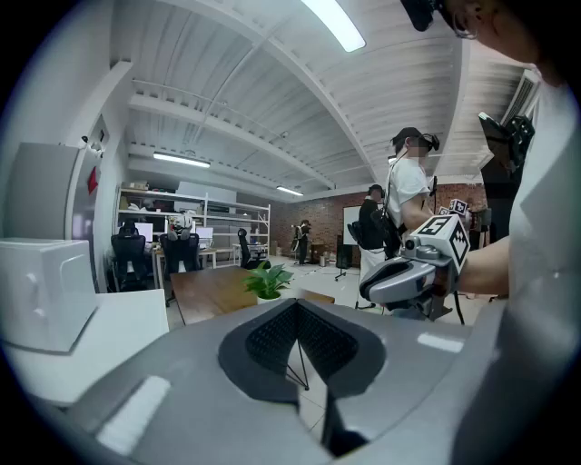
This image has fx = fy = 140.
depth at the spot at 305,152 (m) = 2.89
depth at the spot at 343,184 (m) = 4.73
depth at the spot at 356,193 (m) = 4.20
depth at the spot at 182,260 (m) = 1.52
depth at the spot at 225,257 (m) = 4.71
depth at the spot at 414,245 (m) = 0.19
